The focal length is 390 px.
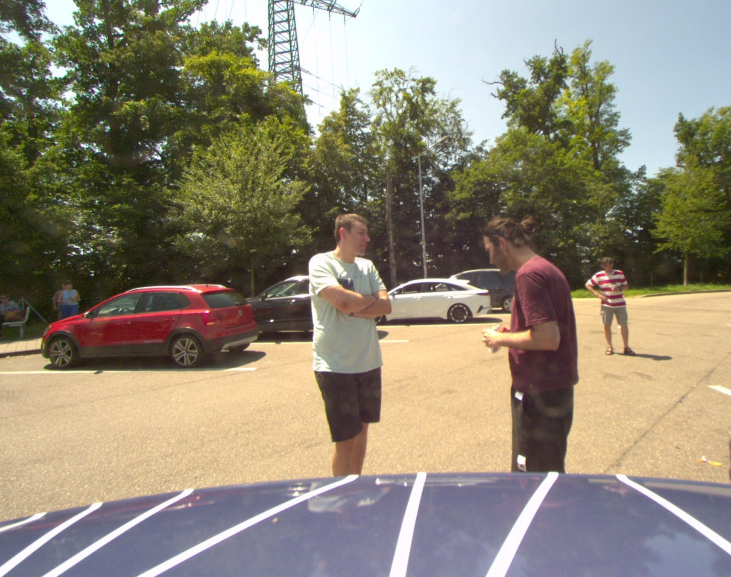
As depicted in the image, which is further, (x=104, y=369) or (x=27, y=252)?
(x=27, y=252)

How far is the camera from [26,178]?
13950 millimetres

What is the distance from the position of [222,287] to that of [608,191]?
89.2ft

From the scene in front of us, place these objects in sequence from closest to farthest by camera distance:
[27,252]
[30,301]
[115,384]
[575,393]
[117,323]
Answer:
[575,393] → [115,384] → [117,323] → [27,252] → [30,301]

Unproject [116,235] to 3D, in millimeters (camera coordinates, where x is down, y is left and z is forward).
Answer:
(-2967, 13302, 23722)

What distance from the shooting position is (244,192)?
57.1ft

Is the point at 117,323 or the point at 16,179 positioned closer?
the point at 117,323

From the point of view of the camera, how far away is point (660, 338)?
8.13 metres

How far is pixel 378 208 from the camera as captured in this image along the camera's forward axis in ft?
91.1

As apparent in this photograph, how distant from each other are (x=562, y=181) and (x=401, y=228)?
11.8 metres

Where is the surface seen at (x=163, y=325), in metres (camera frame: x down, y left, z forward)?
(0.64, 3.44, 7.51)

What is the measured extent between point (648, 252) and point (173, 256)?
118 feet

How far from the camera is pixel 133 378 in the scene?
7.64 metres

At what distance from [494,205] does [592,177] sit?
792 cm

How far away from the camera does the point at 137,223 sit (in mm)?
22838

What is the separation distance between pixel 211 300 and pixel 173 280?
15714 millimetres

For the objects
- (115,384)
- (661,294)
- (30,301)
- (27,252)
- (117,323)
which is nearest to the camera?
(115,384)

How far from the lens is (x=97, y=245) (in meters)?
20.7

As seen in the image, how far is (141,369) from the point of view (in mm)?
8355

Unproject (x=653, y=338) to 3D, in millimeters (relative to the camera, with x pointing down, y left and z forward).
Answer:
(1183, -6809, 8219)

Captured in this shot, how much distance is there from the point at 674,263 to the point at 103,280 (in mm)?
43765

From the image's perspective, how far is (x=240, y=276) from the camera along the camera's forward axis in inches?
921

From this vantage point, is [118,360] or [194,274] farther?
[194,274]
